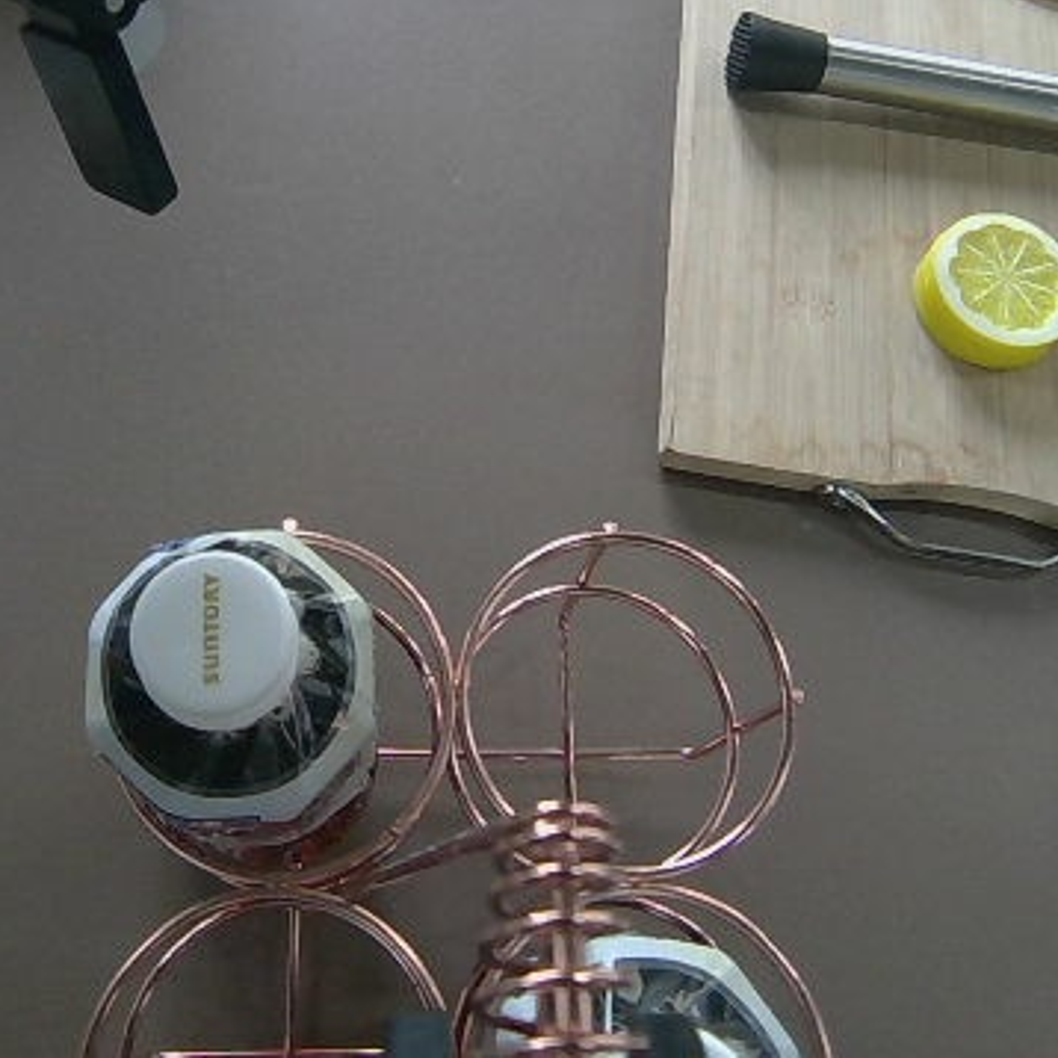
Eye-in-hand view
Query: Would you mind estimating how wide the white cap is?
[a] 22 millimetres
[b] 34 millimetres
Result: [b]
